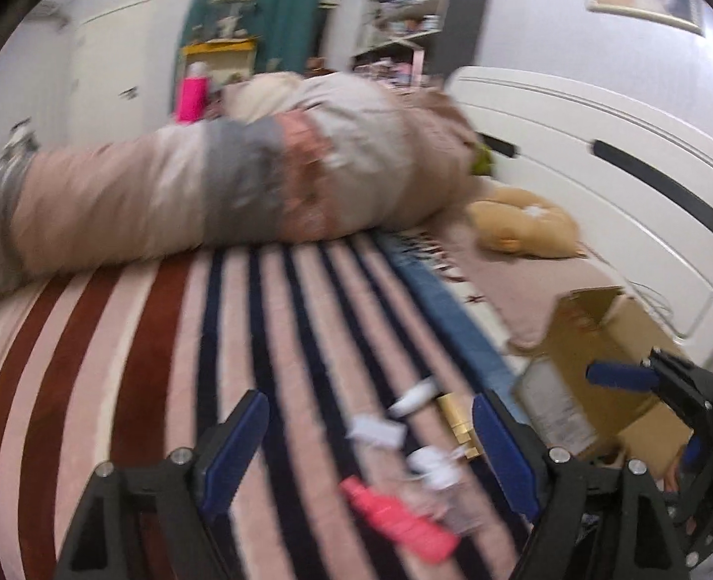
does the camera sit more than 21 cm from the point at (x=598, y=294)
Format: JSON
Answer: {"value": true}
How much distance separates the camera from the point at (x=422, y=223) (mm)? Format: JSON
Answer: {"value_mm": 783}
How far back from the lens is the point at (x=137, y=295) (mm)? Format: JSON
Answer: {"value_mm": 413}
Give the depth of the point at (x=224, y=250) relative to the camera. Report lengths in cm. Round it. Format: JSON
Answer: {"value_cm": 56}
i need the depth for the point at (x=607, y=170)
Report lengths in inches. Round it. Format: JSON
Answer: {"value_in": 23}
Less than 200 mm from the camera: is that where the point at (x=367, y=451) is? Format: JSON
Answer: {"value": false}
